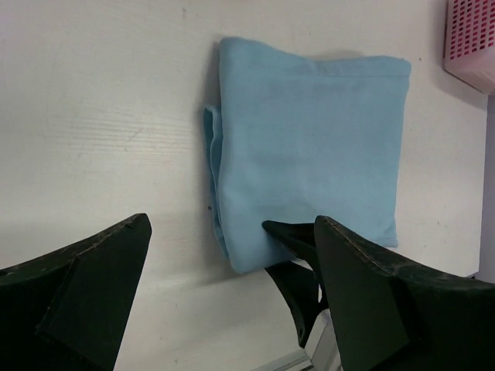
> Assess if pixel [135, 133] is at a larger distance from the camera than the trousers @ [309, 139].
nope
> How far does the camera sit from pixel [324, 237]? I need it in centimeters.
It's roughly 13.2 centimeters from the lens.
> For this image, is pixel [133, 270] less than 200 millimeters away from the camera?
yep
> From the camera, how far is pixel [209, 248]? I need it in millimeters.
Pixel [209, 248] sits about 334 millimeters away.
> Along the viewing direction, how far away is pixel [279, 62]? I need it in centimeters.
About 32.8 centimeters from the camera.
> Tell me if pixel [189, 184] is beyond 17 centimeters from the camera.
yep
